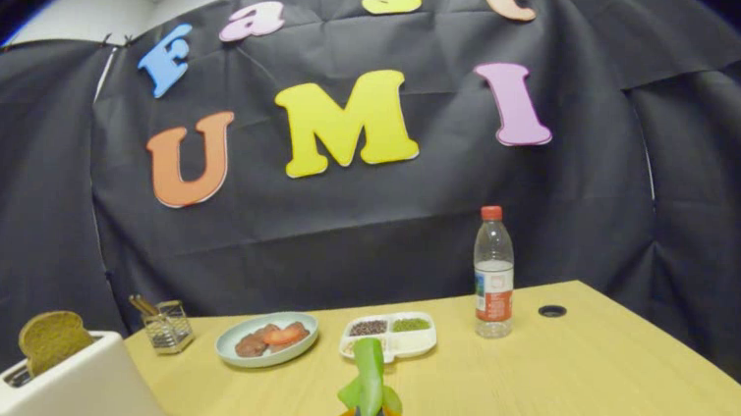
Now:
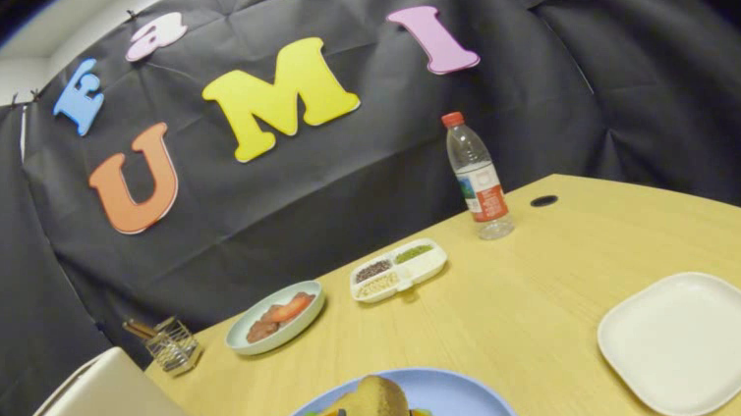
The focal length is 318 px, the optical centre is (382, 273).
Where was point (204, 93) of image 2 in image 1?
[277, 97]
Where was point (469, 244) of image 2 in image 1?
[463, 334]
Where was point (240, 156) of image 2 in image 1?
[290, 170]
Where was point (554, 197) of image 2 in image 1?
[563, 309]
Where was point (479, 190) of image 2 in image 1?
[489, 291]
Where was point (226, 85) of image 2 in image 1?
[299, 96]
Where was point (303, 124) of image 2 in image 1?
[358, 158]
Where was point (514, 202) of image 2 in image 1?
[523, 303]
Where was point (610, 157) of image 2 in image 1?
[643, 271]
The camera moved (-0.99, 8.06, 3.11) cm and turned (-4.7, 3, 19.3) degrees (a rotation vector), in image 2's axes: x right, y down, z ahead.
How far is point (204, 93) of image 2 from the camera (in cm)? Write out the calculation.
In image 1: (277, 97)
Lens distortion: too large to triangulate
Depth ≈ 62.0 cm
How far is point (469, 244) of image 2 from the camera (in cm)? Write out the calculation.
In image 1: (463, 334)
Lens distortion: too large to triangulate
Depth ≈ 51.1 cm
